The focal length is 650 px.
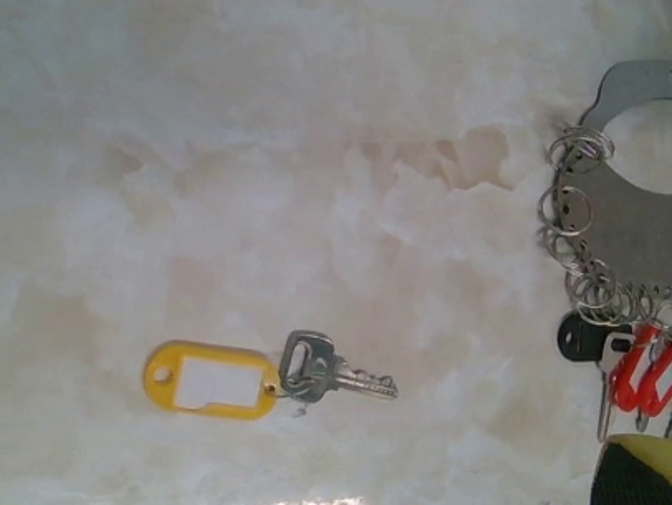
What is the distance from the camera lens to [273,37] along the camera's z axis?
23.0 cm

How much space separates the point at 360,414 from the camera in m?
0.254

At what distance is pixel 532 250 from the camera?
0.980ft

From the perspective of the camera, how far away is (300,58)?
0.776 ft

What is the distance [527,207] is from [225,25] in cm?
15.5

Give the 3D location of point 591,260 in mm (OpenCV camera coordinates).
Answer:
(118, 4, 316)

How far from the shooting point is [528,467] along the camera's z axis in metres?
0.301

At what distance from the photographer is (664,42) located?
343mm

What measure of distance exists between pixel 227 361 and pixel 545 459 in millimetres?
164

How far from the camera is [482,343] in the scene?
285 mm

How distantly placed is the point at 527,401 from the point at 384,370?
3.11 inches

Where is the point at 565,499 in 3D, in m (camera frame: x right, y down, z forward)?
(0.104, 0.113, 0.314)

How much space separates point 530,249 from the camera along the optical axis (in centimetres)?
29.8

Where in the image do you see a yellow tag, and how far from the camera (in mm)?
(214, 381), 222 mm

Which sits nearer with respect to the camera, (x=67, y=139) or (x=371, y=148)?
(x=67, y=139)

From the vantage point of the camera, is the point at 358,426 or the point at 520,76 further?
the point at 520,76

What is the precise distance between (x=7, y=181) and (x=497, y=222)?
19.6 centimetres

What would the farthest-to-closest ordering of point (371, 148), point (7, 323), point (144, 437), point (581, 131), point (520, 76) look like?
point (581, 131)
point (520, 76)
point (371, 148)
point (144, 437)
point (7, 323)
